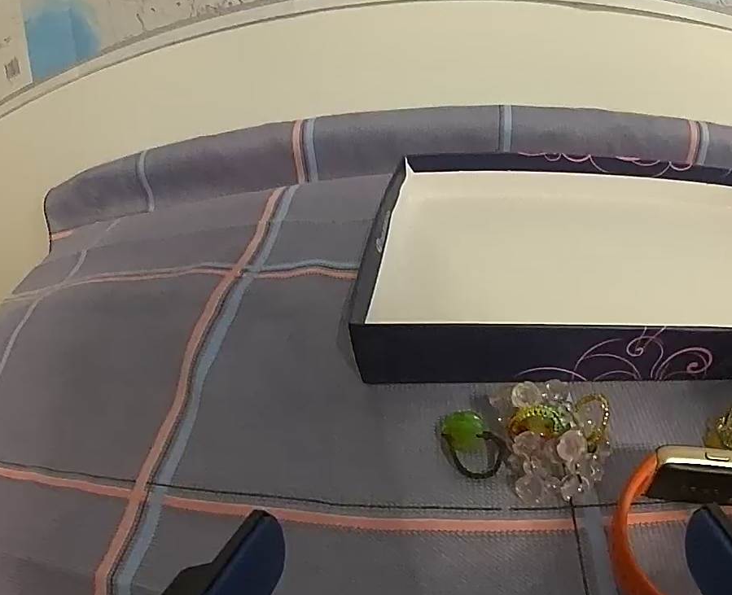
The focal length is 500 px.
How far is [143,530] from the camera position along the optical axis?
0.166 metres

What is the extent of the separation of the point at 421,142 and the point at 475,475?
0.990 ft

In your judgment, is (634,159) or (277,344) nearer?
(277,344)

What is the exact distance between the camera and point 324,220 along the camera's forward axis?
34.0 centimetres

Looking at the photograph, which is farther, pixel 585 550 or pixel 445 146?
pixel 445 146

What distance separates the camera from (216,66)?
16.21 inches

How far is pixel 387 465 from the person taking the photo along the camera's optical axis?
17.6 cm

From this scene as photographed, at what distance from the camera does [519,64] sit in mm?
373

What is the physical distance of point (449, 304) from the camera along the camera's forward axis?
9.69 inches

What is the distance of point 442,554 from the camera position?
0.469ft

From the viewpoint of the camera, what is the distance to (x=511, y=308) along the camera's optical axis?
23.7 centimetres

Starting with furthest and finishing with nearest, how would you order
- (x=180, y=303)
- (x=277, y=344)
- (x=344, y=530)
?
(x=180, y=303) > (x=277, y=344) > (x=344, y=530)

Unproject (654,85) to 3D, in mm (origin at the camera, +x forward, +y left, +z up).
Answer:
(354, -233, 194)

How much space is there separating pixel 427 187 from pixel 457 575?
0.264 metres

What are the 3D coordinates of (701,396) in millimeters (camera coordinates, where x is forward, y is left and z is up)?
(173, -140, -39)

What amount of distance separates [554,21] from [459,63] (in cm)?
8.6

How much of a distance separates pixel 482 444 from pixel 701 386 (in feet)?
0.337

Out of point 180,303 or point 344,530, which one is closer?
point 344,530

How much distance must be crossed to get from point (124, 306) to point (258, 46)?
0.249 m

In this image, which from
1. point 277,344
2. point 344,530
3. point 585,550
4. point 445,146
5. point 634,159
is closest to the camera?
point 585,550

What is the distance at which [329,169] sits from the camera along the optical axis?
421 mm

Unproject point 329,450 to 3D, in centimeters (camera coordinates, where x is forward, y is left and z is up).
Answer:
(18.5, 1.5, -5.7)

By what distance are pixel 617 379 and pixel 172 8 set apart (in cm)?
46.3
